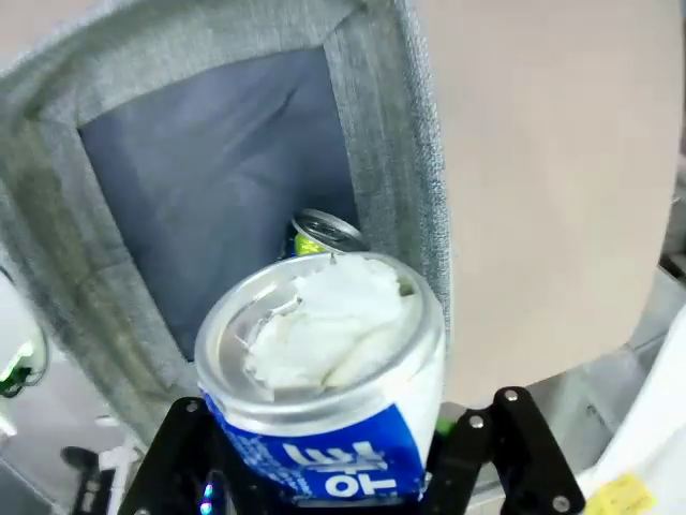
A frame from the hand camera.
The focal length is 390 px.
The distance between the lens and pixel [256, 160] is 8.8in.
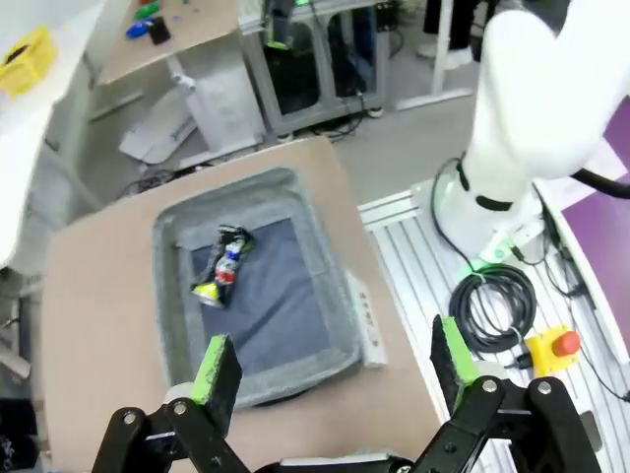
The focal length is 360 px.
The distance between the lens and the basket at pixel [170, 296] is 17.8in.
